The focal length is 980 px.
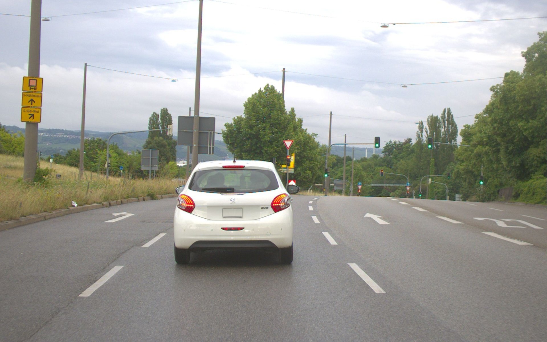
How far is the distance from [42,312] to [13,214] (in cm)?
1204

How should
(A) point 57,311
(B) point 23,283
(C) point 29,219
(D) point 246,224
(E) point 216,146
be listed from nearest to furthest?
(A) point 57,311 < (B) point 23,283 < (D) point 246,224 < (C) point 29,219 < (E) point 216,146

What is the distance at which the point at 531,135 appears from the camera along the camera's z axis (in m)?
53.9

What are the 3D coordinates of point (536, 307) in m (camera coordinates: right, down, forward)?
(2.79, 1.46, 10.31)

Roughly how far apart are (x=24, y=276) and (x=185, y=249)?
6.75 ft

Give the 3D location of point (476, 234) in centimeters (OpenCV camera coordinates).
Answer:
(419, 136, 1996)

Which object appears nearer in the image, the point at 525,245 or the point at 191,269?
the point at 191,269

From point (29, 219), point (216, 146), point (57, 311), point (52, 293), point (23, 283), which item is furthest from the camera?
point (216, 146)

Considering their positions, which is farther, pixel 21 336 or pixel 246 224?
pixel 246 224

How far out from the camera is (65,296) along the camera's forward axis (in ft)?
35.2

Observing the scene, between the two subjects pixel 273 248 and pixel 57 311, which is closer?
pixel 57 311

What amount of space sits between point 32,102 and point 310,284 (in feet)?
63.5

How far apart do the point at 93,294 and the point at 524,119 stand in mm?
46483

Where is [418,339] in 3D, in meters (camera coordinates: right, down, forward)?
(1.25, 1.45, 8.29)

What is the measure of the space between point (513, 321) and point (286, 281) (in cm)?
385

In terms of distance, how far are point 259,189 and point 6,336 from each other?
5094 millimetres

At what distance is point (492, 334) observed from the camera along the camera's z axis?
28.3 ft

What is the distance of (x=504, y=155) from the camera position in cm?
6463

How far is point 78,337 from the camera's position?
832 cm

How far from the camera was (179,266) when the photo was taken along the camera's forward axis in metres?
12.9

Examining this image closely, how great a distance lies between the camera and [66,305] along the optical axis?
1002 centimetres

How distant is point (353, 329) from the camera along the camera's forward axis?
872 cm

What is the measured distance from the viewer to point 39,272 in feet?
42.4
